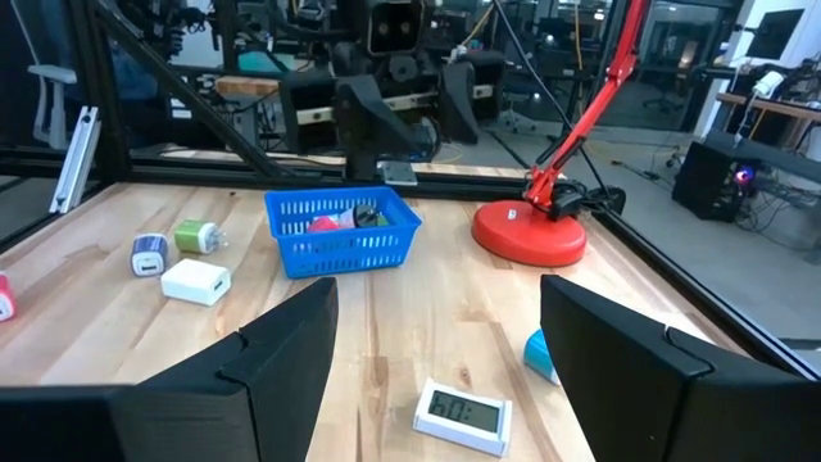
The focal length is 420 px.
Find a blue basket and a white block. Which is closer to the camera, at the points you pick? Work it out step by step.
Blue basket: at (343, 250), depth ≈ 42.4 cm
White block: at (195, 281), depth ≈ 37.5 cm
Depths: 37.5 < 42.4
Answer: white block
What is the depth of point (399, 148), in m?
0.28
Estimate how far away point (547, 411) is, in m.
0.31
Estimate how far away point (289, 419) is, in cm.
7.3
